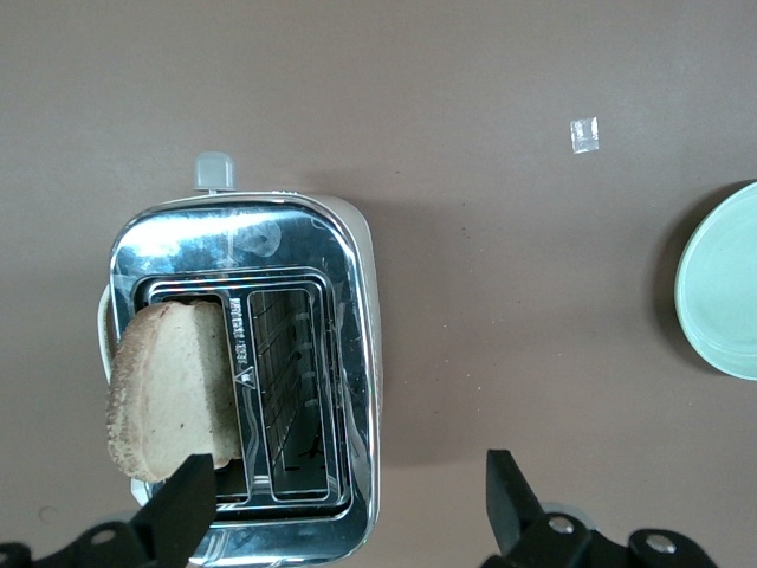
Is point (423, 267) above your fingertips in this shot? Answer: yes
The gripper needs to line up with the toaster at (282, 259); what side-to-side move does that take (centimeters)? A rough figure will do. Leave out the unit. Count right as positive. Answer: -5
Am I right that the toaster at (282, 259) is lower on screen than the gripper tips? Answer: no
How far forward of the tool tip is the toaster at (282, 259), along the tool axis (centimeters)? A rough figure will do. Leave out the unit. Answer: 10
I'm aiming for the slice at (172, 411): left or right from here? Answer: left
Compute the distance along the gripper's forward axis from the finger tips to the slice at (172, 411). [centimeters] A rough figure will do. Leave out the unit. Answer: 8
